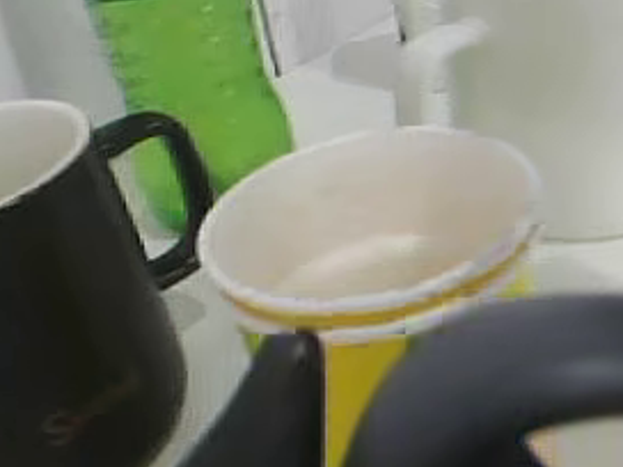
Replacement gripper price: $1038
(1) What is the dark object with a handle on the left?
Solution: It is a black mug with a white interior.
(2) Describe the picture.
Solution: A close-up, blurry view shows a yellow and white cup between dark gripper fingers, with a black mug to its left and a green bottle-like object and a white container behind.
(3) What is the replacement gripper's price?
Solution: The replacement gripper costs $1038.
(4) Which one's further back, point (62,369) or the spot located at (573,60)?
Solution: the spot located at (573,60)
